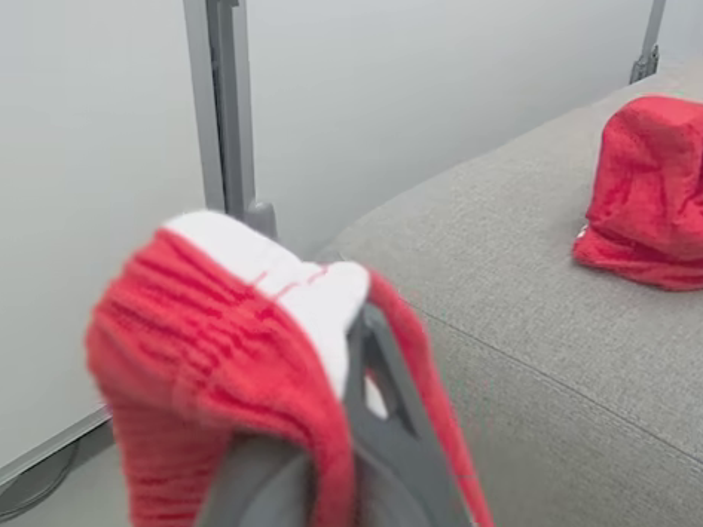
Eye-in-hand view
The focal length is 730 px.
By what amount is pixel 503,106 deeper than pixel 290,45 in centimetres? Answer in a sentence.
Relative to pixel 290,45, pixel 503,106 is further back by 39.0 cm.
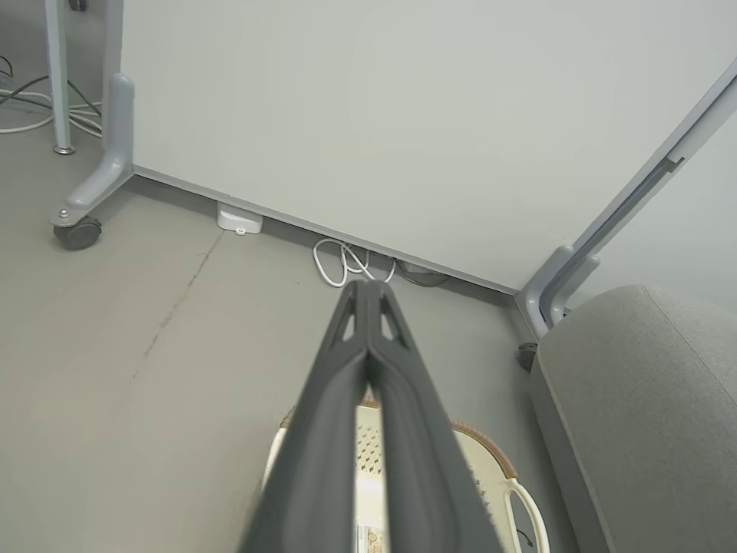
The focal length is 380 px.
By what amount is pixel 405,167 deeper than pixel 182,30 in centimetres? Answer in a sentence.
Relative to pixel 182,30, pixel 405,167 is further back by 15.0 cm.
